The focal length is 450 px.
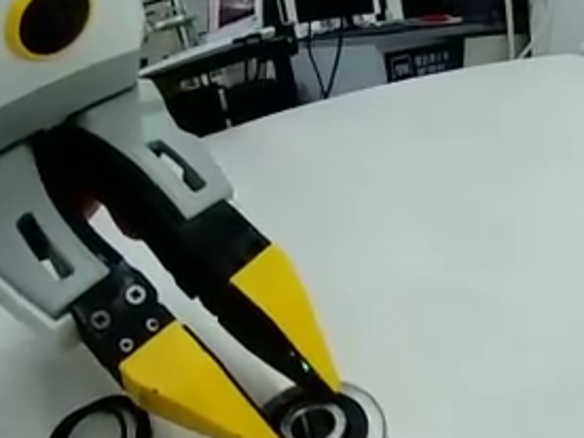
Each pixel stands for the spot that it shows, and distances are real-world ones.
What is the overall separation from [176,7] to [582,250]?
4.955 m

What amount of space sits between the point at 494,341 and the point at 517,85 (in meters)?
0.529

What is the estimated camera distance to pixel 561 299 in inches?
6.71

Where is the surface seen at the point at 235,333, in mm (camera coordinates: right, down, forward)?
(-18, 36, 141)

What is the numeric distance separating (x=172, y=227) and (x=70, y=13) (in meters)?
0.073

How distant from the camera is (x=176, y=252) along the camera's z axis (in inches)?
5.50

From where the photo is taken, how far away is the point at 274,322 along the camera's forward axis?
0.419 feet

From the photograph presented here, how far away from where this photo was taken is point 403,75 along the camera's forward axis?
2048 millimetres

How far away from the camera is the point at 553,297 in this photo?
173 mm

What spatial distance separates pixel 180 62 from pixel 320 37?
1.751 metres

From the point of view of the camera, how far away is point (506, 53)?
7.199ft

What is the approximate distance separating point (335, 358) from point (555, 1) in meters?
2.536

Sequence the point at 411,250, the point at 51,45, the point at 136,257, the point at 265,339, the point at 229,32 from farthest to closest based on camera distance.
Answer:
the point at 229,32, the point at 136,257, the point at 411,250, the point at 265,339, the point at 51,45

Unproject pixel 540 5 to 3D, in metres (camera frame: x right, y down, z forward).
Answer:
(1.317, -1.221, 1.986)

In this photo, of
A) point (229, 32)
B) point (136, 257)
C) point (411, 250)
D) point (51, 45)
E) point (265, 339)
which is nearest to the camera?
point (51, 45)

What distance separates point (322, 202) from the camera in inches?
12.18

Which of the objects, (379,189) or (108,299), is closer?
(108,299)

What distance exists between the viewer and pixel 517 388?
0.135 metres

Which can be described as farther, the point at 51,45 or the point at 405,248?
the point at 405,248

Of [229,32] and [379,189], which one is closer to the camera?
[379,189]

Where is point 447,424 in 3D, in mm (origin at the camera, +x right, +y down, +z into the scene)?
(51, 66, 129)

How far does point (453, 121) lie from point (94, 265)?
40.7cm

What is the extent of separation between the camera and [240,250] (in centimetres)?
13.5
